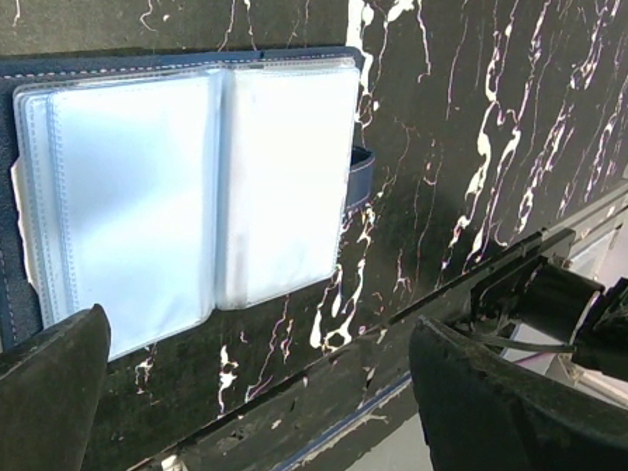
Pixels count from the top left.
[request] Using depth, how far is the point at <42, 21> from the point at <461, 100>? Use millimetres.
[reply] 242 mm
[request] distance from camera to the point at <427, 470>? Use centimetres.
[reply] 57.5 cm
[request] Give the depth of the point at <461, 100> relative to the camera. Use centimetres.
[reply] 32.5 cm
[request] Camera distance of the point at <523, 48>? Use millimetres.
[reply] 358 mm
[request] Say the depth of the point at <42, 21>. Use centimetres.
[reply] 14.1 cm
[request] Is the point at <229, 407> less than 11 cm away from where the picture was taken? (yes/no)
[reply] no
